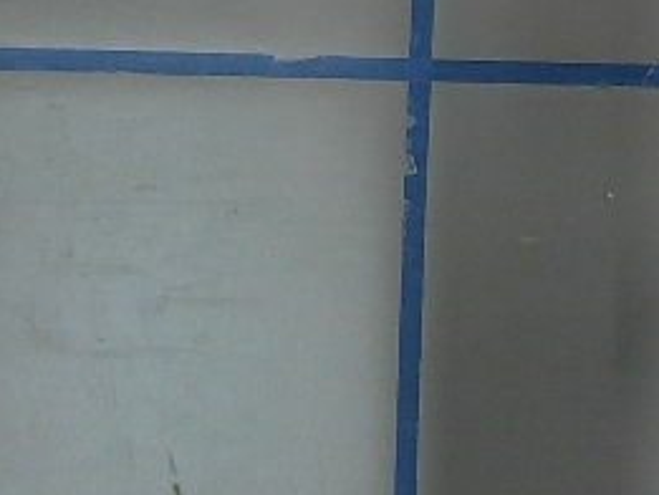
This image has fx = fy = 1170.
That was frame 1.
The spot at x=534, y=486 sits 54.1 cm from the camera.
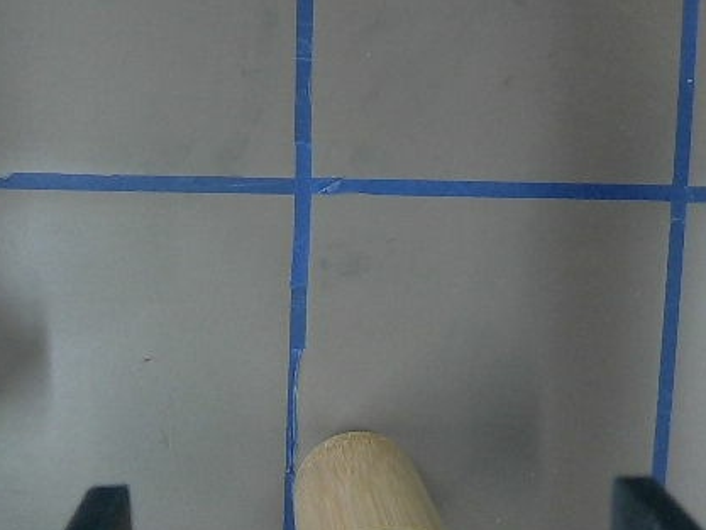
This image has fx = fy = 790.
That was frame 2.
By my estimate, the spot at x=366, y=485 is 42.2 cm from the camera.
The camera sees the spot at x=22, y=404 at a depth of 48.2 cm.
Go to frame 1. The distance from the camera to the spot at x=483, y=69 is 50.6 cm.
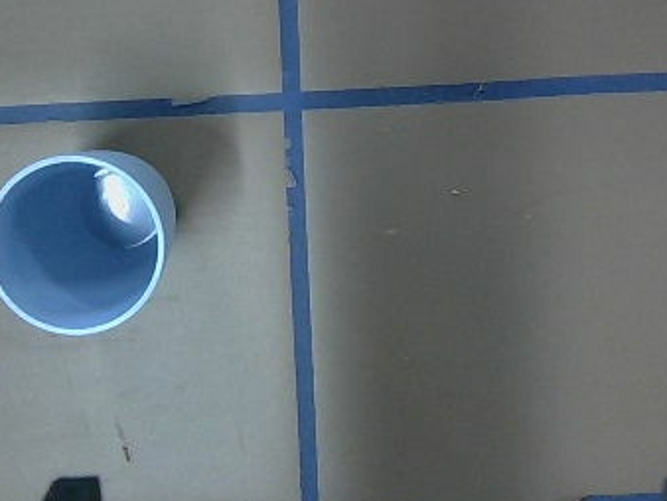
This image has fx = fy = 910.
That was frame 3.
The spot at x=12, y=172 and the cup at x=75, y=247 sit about 5.7 cm from each other.
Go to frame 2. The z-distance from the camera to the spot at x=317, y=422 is 50.3 cm.
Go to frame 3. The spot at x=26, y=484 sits 53.0 cm from the camera.
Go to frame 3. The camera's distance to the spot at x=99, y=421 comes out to 52.3 cm.
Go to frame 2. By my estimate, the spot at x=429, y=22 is 47.2 cm from the camera.
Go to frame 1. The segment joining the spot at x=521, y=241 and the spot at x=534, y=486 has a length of 11.3 cm.
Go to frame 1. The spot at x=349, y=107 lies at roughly 51.0 cm from the camera.
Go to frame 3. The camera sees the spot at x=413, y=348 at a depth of 51.9 cm.
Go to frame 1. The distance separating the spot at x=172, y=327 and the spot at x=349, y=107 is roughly 12.6 cm.
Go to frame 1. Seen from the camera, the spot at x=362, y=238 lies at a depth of 52.1 cm.
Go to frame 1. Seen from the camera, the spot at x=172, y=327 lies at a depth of 53.0 cm.
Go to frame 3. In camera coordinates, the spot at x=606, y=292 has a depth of 51.6 cm.
